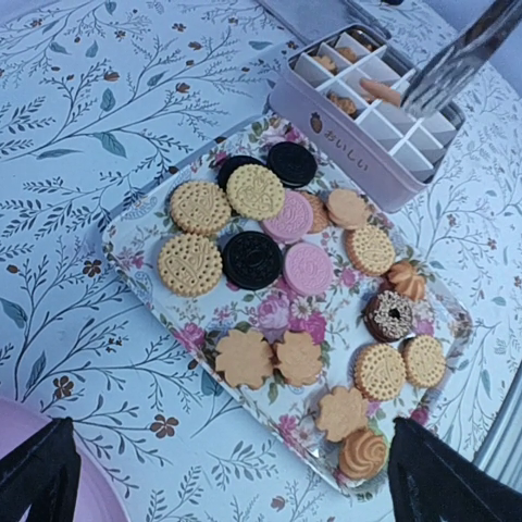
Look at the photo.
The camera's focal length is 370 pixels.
From the image, the width of the tan round cookie at pixel (189, 263) is estimated at 0.046 m.
The 3D distance between the brown cookie at pixel (345, 407) and the floral tray at pixel (134, 238) comes to 0.204 m.
